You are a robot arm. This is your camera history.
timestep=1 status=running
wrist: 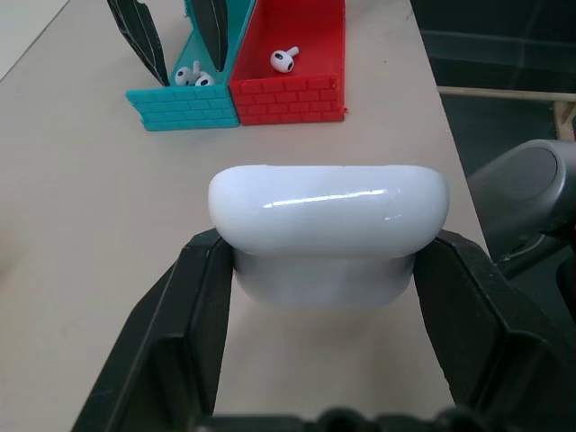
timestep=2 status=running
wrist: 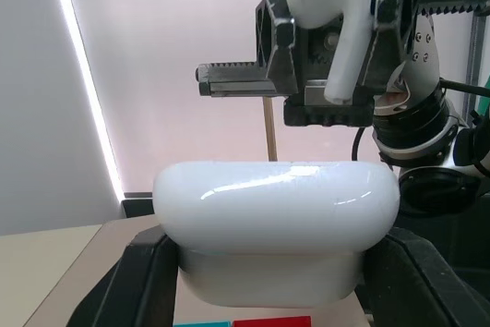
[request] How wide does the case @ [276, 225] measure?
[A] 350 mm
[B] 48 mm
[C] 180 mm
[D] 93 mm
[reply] [B] 48 mm
